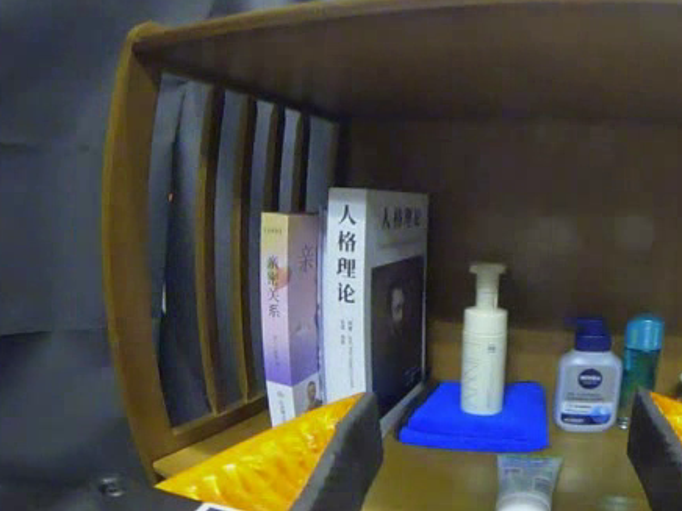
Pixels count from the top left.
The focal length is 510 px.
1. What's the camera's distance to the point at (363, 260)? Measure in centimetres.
41.0 cm
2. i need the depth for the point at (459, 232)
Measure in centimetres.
57.0 cm
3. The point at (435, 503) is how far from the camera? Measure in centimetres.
34.7 cm
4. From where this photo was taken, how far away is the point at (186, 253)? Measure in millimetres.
958 mm
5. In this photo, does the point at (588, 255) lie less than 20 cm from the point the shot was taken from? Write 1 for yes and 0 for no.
0
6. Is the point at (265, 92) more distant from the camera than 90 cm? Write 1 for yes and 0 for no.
0
